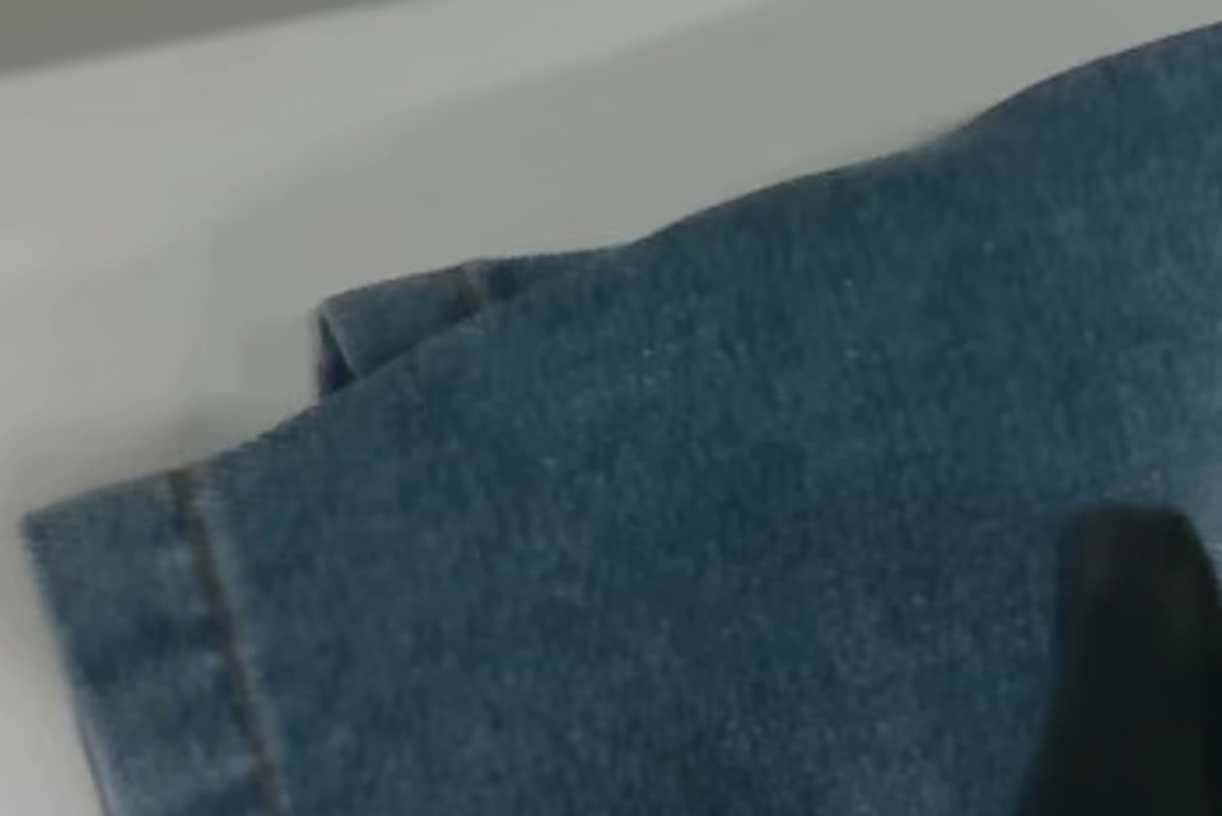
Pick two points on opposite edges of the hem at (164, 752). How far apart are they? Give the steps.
Actual span: about 2.0 cm
Endpoints: (94, 768), (258, 731)
Apparent span = sqrt((258 - 94)^2 + (768 - 731)^2) = 168 px
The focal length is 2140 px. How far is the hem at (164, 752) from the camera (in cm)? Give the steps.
Distance from the camera = focal length * actual span / apparent span = 2140 * 2.0 / 168 = 25.5 cm
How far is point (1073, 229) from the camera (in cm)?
27.0
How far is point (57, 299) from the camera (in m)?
0.267
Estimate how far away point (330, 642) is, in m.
0.249
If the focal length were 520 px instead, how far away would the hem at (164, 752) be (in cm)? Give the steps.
Distance from the camera = focal length * actual span / apparent span = 520 * 2.0 / 168 = 6.2 cm
